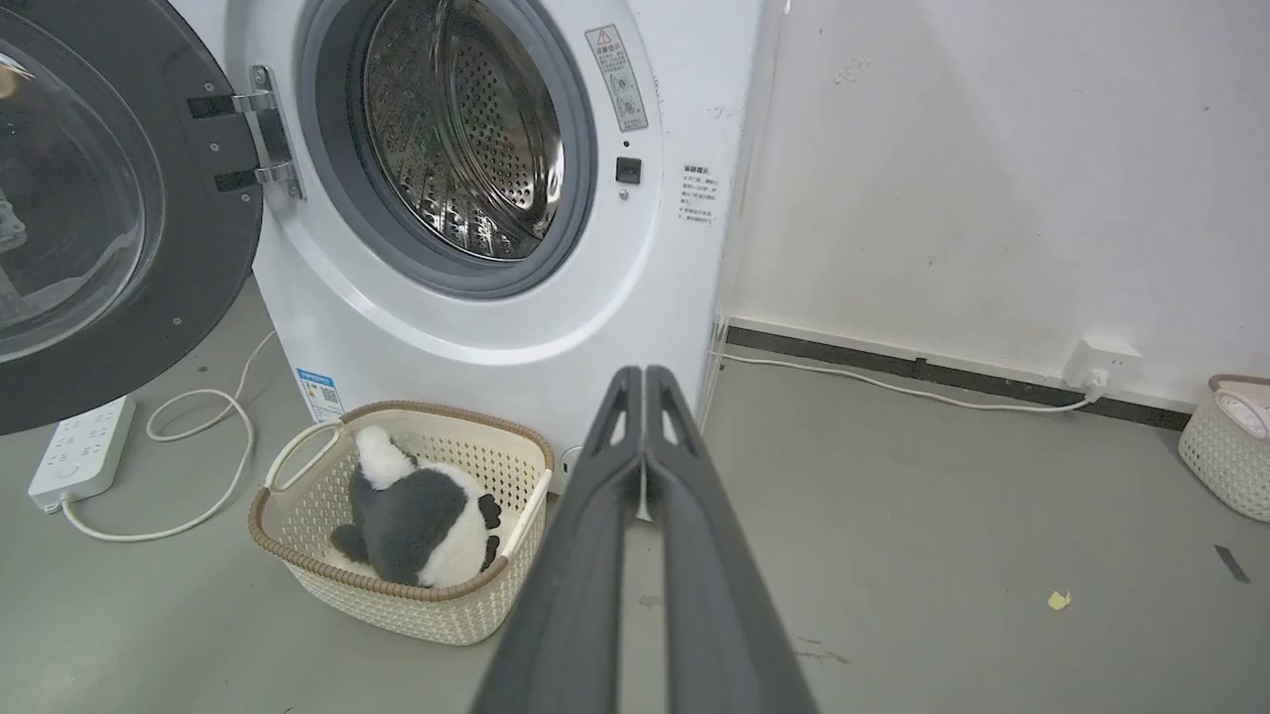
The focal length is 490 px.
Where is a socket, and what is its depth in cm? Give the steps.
Pixel: (1104, 355)
Edges: (1071, 356), (1133, 377)
Apparent span = sqrt((1133 - 1071)**2 + (377 - 356)**2) = 65 px
Physical span ~ 11.0 cm
Depth = focal length * physical span / apparent span = 490 * 11.0 / 65 = 82.9 cm
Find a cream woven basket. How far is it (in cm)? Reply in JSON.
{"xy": [451, 616], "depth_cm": 47.0}
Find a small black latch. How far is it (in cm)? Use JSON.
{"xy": [628, 165], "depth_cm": 42.9}
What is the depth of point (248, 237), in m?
0.528
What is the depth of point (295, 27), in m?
0.461
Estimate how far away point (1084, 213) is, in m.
0.762
